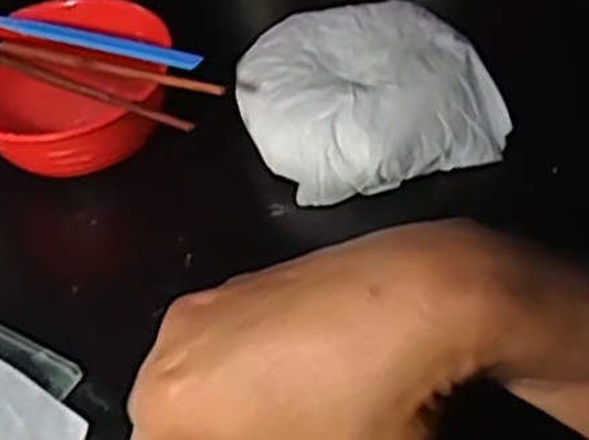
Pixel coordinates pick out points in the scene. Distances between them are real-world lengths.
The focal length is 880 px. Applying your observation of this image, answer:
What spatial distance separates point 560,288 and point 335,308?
0.07 meters

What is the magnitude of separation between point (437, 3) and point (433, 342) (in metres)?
0.62

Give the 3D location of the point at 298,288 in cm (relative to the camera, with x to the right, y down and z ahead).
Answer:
(0.1, 2.1, 26.5)

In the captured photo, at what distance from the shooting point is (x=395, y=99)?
41.5cm

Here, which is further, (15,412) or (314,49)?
(314,49)

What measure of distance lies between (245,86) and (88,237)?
0.12m

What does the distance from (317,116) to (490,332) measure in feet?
0.66

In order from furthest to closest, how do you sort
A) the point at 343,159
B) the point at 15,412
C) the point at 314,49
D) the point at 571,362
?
the point at 314,49 > the point at 343,159 > the point at 15,412 > the point at 571,362

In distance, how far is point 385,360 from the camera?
24.5 cm

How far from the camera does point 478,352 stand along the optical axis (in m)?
0.24

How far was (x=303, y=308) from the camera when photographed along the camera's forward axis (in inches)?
10.13

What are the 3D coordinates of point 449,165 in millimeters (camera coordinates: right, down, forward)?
(77, -27, 433)

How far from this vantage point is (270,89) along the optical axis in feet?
1.44

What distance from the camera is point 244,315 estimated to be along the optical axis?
26.8 cm

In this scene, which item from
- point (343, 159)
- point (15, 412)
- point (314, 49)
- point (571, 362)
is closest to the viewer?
point (571, 362)

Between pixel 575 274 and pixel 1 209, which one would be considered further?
pixel 1 209

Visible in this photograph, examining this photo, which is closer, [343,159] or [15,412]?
[15,412]

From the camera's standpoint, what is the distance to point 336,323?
249 millimetres

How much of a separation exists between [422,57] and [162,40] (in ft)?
0.44

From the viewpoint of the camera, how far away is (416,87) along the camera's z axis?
1.372 feet

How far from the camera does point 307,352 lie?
0.824 feet

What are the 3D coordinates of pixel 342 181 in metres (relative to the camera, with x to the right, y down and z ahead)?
(0.023, -0.018, 0.418)

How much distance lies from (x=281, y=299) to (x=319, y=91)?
0.600 feet
